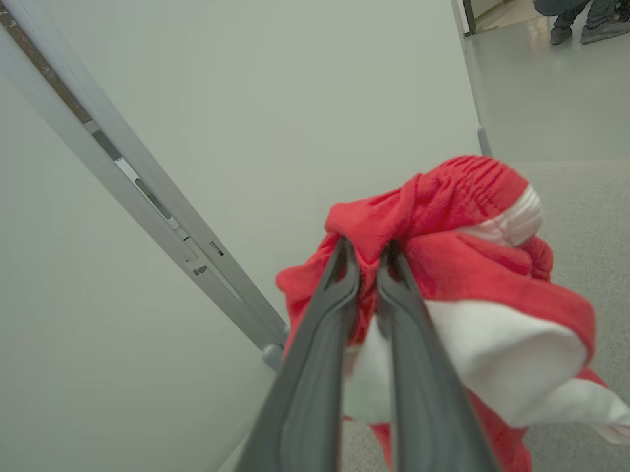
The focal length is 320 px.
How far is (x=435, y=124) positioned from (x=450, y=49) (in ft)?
0.778

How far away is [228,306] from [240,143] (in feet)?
1.030

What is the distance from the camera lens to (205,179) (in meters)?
0.588

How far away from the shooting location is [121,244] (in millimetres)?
535

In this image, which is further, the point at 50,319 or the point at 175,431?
the point at 175,431

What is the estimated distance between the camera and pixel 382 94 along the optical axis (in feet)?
2.564

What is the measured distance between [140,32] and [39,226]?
1.058ft

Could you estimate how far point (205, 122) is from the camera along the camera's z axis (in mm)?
574

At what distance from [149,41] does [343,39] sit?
39.5 centimetres

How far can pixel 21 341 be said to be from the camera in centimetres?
48.6

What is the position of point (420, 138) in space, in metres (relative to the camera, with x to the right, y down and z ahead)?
(0.304, -0.283, 0.885)

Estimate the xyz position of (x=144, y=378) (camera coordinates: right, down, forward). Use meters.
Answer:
(-0.290, 0.244, 0.585)

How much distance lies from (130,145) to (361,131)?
0.477m

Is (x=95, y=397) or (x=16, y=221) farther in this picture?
(x=95, y=397)

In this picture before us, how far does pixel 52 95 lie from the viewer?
0.464m

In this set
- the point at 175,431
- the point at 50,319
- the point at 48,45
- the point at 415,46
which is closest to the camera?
the point at 48,45

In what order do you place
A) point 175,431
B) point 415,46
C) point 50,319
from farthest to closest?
point 415,46
point 175,431
point 50,319

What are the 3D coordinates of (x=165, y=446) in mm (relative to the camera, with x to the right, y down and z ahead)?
(-272, 387, 623)

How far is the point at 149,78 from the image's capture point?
1.713 ft

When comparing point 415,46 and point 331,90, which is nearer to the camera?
point 331,90

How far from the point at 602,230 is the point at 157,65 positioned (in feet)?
2.351

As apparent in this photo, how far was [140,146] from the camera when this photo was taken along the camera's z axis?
0.530 m

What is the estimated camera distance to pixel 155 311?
57.8cm
